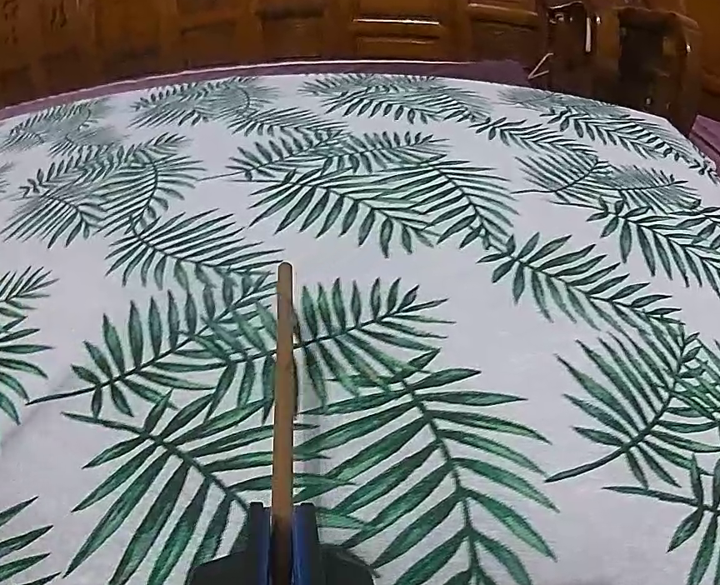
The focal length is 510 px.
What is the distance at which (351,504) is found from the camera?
15.2 cm

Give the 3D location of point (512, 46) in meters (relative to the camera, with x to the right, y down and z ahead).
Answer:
(0.361, -0.572, 1.047)

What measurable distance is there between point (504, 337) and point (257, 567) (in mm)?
155

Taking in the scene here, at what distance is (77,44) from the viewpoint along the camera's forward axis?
1217mm

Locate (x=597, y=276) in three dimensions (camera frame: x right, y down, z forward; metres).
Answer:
(0.125, -0.013, 0.252)

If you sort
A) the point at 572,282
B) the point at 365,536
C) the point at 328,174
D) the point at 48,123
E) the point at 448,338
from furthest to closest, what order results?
the point at 48,123, the point at 328,174, the point at 572,282, the point at 448,338, the point at 365,536

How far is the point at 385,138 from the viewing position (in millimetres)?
393

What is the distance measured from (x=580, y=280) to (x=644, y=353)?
0.179 ft

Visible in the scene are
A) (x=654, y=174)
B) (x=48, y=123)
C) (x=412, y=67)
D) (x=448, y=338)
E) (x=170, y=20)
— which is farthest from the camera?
(x=170, y=20)

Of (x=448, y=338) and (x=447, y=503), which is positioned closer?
(x=447, y=503)

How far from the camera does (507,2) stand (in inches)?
39.90

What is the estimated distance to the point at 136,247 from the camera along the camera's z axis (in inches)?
11.03

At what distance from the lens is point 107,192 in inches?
13.48

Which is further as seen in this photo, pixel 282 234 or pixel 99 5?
pixel 99 5

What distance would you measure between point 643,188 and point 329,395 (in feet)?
0.993

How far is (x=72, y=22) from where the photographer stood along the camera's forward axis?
46.83 inches

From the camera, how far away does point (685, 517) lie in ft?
0.471

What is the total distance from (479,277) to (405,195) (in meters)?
0.091

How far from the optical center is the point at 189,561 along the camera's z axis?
0.442ft

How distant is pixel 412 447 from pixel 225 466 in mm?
65

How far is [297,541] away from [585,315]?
0.592 feet

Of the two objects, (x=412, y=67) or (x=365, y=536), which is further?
(x=412, y=67)

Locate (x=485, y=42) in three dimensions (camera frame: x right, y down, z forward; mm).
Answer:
(299, -578, 1058)
